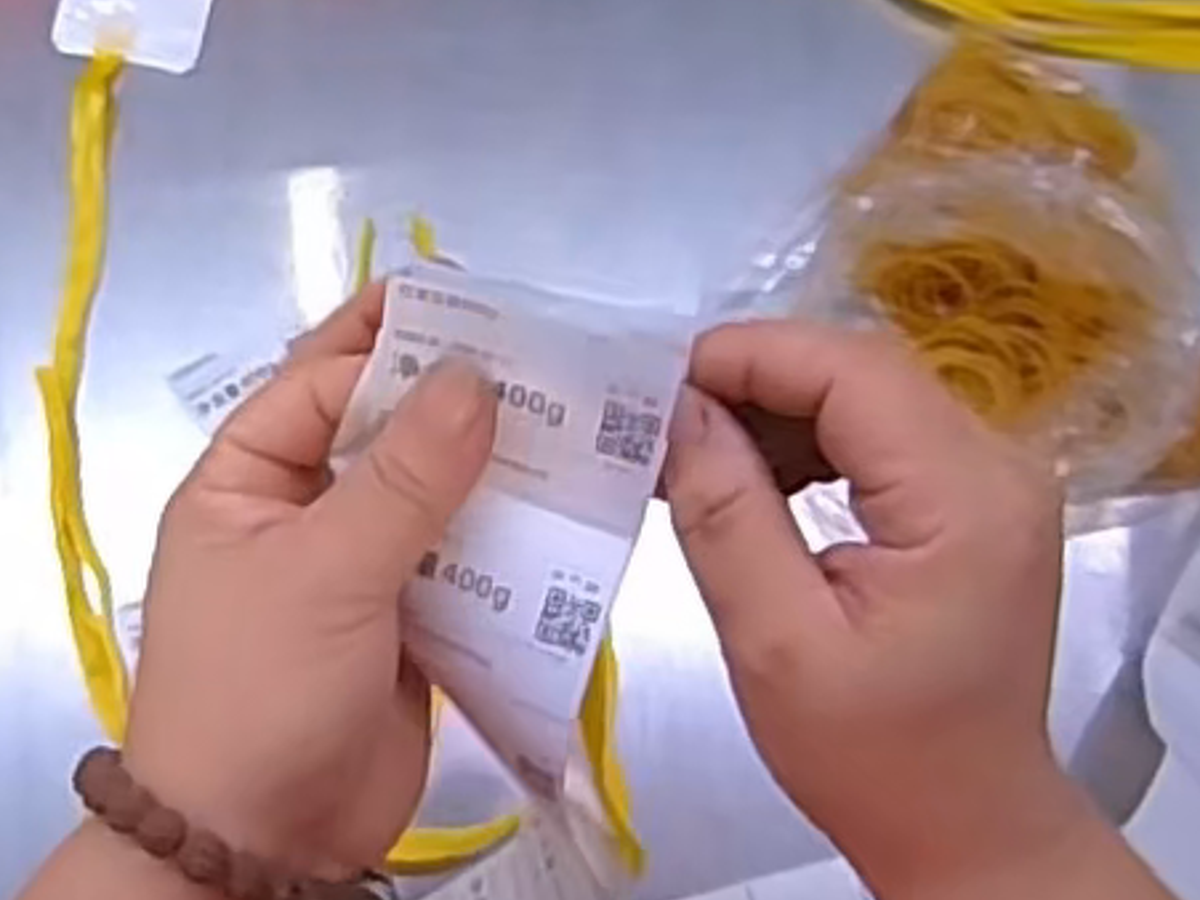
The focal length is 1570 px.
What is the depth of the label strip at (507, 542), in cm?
32.5
